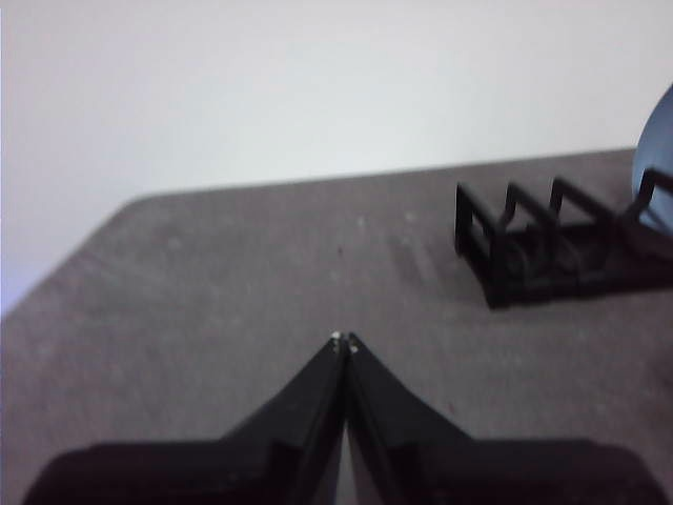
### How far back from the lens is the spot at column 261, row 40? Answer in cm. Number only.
69.7

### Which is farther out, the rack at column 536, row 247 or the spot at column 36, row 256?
spot at column 36, row 256

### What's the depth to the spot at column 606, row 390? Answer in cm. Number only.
32.9

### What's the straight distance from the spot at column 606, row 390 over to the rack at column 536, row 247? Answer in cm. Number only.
17.5

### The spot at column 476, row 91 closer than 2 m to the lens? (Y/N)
Y

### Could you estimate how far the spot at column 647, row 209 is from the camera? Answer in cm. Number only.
50.4

